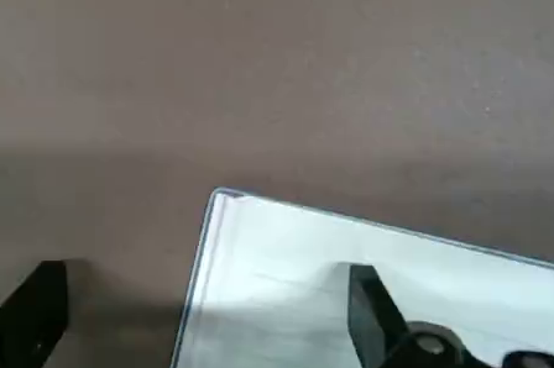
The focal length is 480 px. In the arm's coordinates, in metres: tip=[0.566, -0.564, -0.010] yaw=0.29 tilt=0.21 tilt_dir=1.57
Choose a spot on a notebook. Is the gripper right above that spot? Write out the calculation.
Notebook: pixel (262, 338)
Spot straight below the gripper: (210, 269)
Gap right in the image ~ 0.016 m
Gap up in the image ~ -0.017 m
Image right, in the arm's axes = (cos(yaw), sin(yaw)) = (cos(0.29), sin(0.29)) = (0.958, 0.286)
Image up, in the arm's axes = (-sin(yaw), cos(yaw)) = (-0.286, 0.958)
Move = gap right * image right + gap up * image up = 0.016 * (0.958, 0.286) + (-0.017) * (-0.286, 0.958) = (0.020, -0.012) m
New position = tip + move = (0.566, -0.564) + (0.020, -0.012) = (0.586, -0.576) m
Length of the move = sqrt(0.020**2 + (-0.012)**2) = 0.023 m
Lined up (within 0.02 m)? 0.023 >= 0.02, so no
